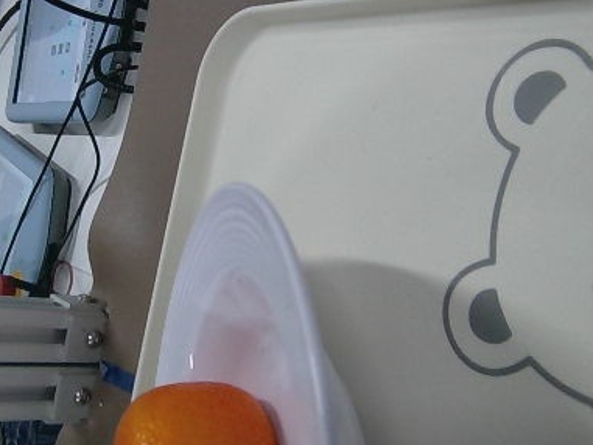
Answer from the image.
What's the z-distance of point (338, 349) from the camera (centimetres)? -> 27.4 cm.
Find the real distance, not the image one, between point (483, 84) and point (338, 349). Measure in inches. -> 4.2 in.
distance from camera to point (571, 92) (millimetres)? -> 222 mm.
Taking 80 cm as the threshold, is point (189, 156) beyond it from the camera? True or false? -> False.
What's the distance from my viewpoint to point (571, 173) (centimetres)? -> 21.9 cm.
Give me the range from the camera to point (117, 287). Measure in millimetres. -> 393 mm.
